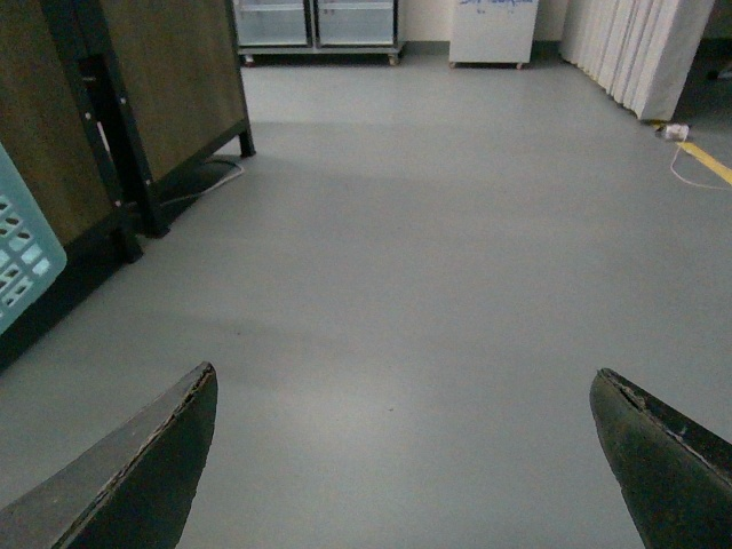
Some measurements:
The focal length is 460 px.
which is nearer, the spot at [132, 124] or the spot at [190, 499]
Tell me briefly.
The spot at [190, 499].

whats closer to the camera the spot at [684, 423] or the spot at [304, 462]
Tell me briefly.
The closer one is the spot at [684, 423].

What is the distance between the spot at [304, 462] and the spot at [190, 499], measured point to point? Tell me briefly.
Approximately 63.8 cm.

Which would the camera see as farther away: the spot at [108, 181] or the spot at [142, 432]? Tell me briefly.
Probably the spot at [108, 181].

